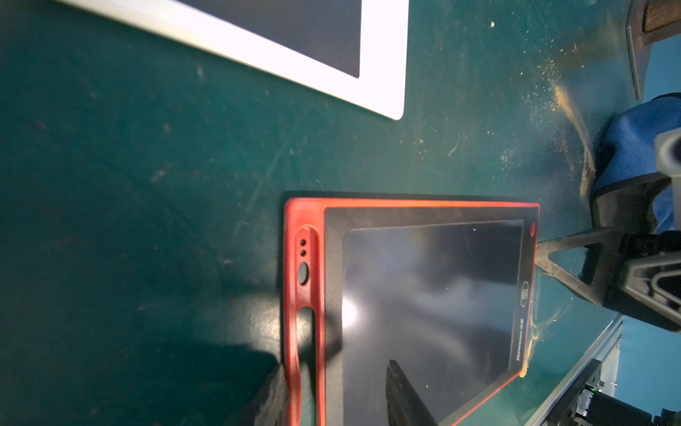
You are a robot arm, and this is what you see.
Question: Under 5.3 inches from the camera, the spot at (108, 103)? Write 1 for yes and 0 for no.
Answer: 1

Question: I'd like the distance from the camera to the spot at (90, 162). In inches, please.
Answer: It's about 2.4 inches away.

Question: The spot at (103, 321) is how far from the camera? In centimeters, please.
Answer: About 6.4 centimeters.

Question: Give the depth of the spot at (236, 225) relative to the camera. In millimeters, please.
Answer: Depth: 80 millimeters.

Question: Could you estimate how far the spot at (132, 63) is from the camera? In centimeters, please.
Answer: The depth is 6.2 centimeters.

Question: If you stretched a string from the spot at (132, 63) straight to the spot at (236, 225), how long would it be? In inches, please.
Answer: Approximately 1.9 inches.

